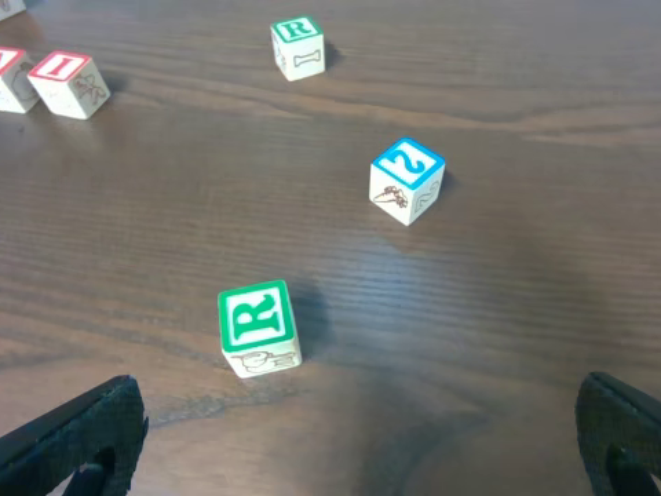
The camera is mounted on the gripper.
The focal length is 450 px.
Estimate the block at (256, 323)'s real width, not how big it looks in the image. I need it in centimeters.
~3.0 centimeters
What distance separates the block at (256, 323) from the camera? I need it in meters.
~0.186 meters
